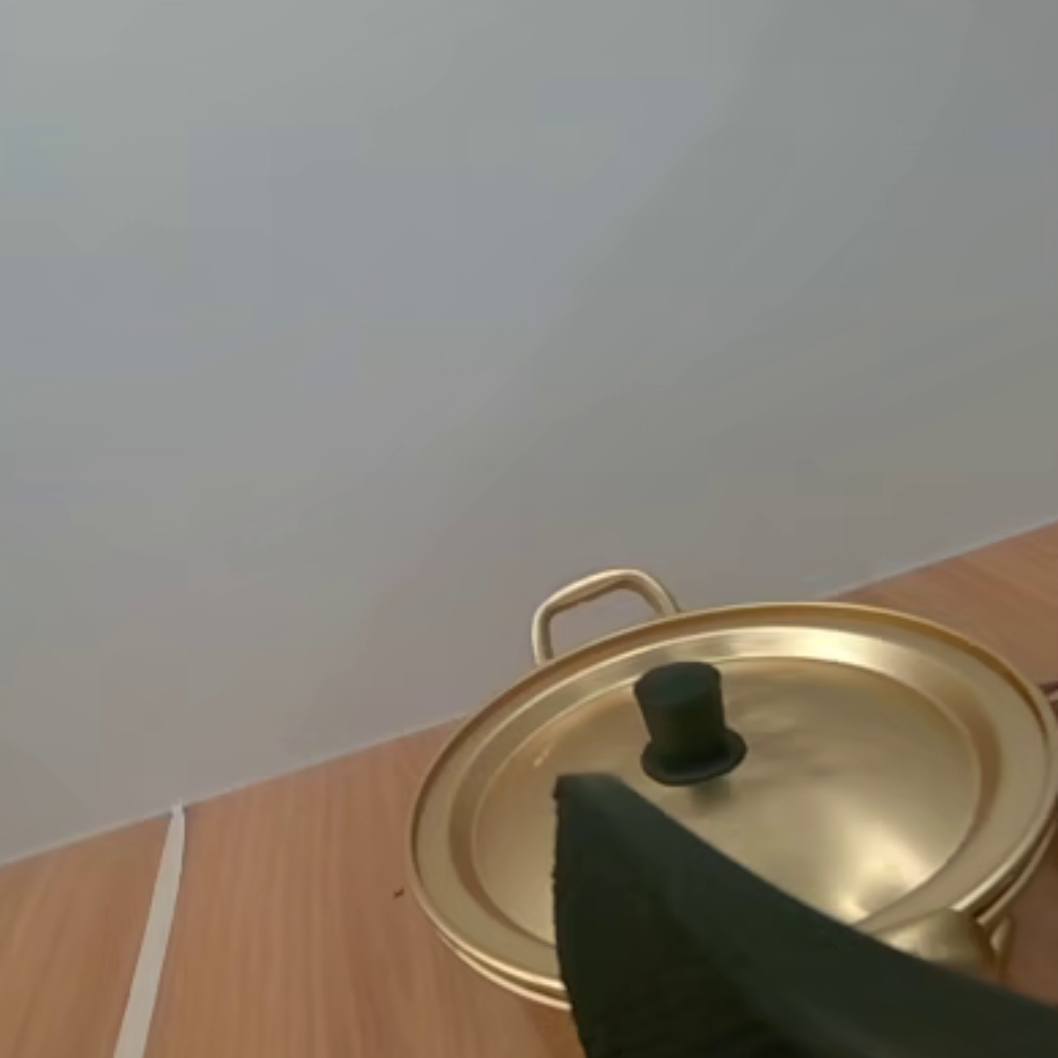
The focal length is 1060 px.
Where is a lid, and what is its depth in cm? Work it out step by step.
Position in the image: (850, 766)
Opposite edges: (432, 765), (1043, 856)
Span in pixels = √((1043 - 432)² + (856 - 765)²) = 618 px
True span ≈ 16.3 cm
Depth = focal length × true span / span in pixels = 1060 × 16.3 / 618 = 28.0 cm
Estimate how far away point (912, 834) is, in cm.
24.2
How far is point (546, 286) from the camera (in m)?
0.434
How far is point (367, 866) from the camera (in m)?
0.426
